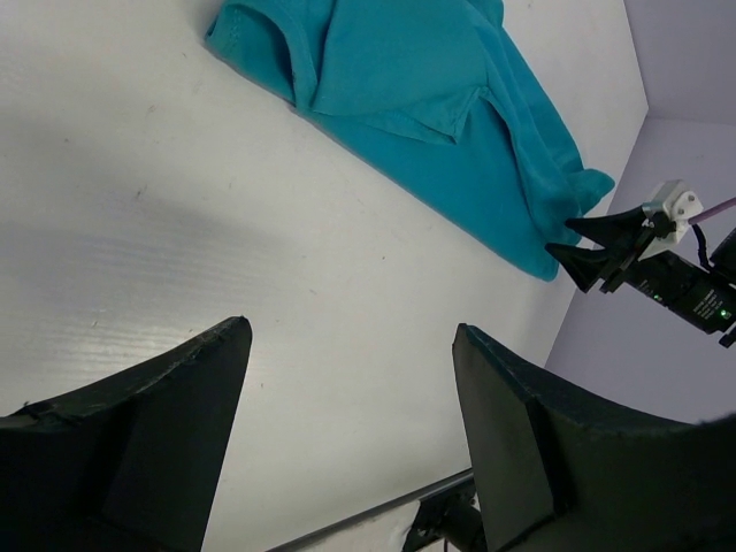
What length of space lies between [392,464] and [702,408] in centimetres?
57.6

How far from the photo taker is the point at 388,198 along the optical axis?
1.196 ft

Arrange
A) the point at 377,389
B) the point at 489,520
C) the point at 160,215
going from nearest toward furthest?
the point at 489,520 < the point at 160,215 < the point at 377,389

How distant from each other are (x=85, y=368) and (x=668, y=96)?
916 mm

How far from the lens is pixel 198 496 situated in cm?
10.8

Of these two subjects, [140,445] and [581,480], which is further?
[140,445]

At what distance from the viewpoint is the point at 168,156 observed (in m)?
0.23

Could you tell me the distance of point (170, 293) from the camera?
9.96 inches

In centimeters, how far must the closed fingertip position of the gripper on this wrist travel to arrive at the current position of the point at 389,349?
29.3

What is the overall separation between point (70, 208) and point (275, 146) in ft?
0.38

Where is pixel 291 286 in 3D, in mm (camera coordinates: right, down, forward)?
(-54, 5, 318)

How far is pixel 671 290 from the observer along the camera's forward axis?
49.8 cm

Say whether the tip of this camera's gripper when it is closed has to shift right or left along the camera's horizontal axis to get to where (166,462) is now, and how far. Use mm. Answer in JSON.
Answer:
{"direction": "left", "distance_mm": 35}

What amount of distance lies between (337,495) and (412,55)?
403mm

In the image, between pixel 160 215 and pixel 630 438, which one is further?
pixel 160 215

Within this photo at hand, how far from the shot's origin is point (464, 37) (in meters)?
0.30

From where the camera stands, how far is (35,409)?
7.5 centimetres

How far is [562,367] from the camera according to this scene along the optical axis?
88.7cm

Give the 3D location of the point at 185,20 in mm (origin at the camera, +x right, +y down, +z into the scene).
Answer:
(-87, -124, 213)

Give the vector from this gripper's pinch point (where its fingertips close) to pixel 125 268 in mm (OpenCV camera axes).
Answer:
(-118, -23, 81)

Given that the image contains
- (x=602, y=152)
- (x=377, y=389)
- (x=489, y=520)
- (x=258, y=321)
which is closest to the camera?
(x=489, y=520)

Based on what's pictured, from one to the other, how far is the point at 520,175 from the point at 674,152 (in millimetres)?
543

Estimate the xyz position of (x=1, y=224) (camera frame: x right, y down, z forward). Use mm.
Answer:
(-153, -23, 187)

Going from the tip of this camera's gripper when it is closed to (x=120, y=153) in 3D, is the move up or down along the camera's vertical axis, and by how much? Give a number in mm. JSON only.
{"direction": "up", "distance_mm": 76}

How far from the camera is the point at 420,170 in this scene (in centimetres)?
36.7

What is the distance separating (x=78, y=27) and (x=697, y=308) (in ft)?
1.91

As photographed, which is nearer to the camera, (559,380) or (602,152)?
(559,380)
